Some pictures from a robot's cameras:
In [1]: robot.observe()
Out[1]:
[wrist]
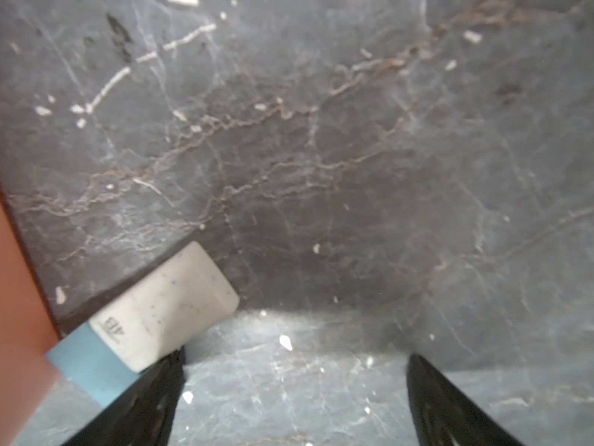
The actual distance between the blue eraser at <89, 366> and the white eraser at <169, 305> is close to 3.8 cm.
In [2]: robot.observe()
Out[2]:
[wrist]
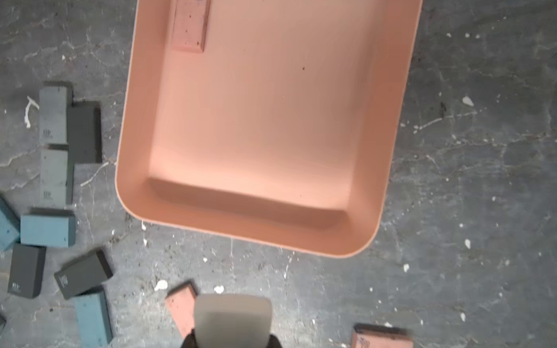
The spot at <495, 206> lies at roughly 24.7 cm from the camera.
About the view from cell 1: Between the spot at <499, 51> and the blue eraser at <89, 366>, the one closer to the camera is the spot at <499, 51>.
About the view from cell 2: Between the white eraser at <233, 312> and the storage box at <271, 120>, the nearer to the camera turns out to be the white eraser.
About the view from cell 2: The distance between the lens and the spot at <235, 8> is 22.5 cm.
